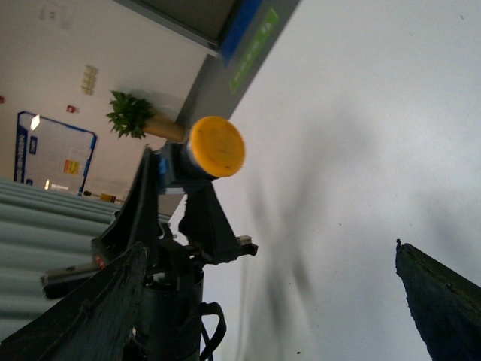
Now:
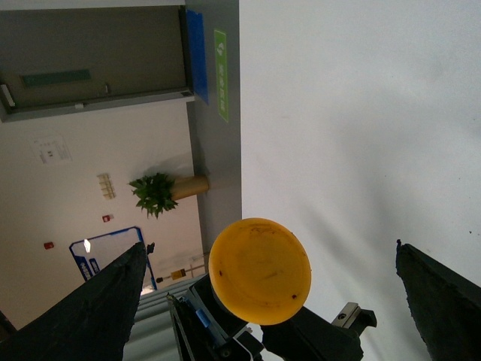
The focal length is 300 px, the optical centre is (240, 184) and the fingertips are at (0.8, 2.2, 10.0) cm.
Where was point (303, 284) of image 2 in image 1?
[235, 165]
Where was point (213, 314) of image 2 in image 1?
[173, 163]
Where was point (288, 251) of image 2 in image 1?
[237, 147]
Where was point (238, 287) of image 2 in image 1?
[204, 143]
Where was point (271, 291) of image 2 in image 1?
[218, 157]
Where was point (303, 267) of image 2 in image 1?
[239, 159]
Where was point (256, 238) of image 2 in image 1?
[225, 130]
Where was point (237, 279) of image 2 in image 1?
[205, 139]
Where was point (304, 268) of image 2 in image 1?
[240, 160]
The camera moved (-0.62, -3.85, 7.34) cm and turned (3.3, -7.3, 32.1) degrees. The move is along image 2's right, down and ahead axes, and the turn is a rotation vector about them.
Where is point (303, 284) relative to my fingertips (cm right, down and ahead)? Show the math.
Same point in image 1: (235, 165)
Lens distortion: small
With the camera's turn undone = (235, 165) rotated by (-3.3, 7.3, -32.1) degrees = (267, 177)
Parallax in y = 177 - 284 = -107 px
Pixels from centre = 177 - 184 = -7 px
Depth = (focal length × move down - pixels from centre × move ahead) / parallax = (300 × (-3.85) - (-7) × 7.34) / (-107) = (-1155 - (-51.38)) / (-107) = -1103.62 / (-107) = 10.3 cm
Right of the camera = (x - centre x) × depth / focal length = (303 - 240) × 10.3 / 300 = 2.2 cm
Down from the camera = (y - centre y) × depth / focal length = (284 - 184) × 10.3 / 300 = 3.4 cm
From the fingertips = (right, down, depth) - fingertips = (2.2, 3.4, 10.3) - (0.8, 2.2, 10.0) = (1.4, 1.2, 0.3) cm
Would closing now pinch that exact spot? maybe
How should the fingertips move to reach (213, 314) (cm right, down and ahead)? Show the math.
Same point in image 1: (173, 163)
Lens distortion: small
With the camera's turn undone = (173, 163) rotated by (-3.3, 7.3, -32.1) degrees = (214, 207)
Parallax in y = 207 - 314 = -107 px
Pixels from centre = 207 - 184 = 23 px
Depth = (focal length × move down - pixels from centre × move ahead) / parallax = (300 × (-3.85) - 23 × 7.34) / (-107) = (-1155 - 168.82) / (-107) = -1323.82 / (-107) = 12.4 cm
Right of the camera = (x - centre x) × depth / focal length = (213 - 240) × 12.4 / 300 = -1.1 cm
Down from the camera = (y - centre y) × depth / focal length = (314 - 184) × 12.4 / 300 = 5.4 cm
From the fingertips = (right, down, depth) - fingertips = (-1.1, 5.4, 12.4) - (0.8, 2.2, 10.0) = (-1.9, 3.2, 2.4) cm
Would closing now pinch that exact spot? no
